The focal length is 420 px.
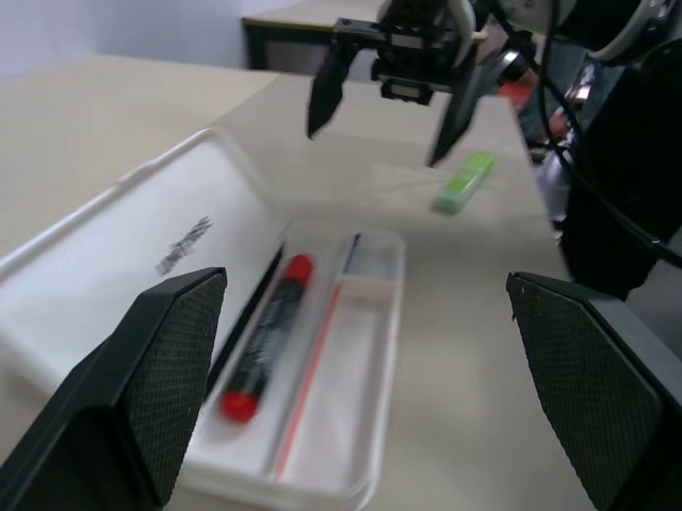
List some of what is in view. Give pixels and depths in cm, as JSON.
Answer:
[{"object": "red marker", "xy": [266, 335], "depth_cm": 21.9}]

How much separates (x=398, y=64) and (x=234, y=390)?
0.710 ft

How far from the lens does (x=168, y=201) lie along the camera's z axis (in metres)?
0.22

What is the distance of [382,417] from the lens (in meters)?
0.19

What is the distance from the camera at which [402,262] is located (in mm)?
287

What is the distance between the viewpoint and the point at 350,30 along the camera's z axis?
10.18 inches

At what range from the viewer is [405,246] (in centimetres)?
30.3

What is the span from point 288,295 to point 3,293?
0.437ft

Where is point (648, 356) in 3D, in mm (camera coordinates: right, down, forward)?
(47, 15, 62)

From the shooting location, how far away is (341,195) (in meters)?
0.37

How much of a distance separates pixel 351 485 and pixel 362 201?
0.24 m

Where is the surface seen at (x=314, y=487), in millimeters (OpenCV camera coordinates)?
(-10, 94, 169)

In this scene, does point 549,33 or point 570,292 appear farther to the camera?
point 549,33

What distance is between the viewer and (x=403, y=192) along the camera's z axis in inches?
14.98

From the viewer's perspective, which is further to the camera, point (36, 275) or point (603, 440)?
point (36, 275)

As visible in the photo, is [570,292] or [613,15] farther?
[613,15]

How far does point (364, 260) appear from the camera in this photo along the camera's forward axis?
29.4cm
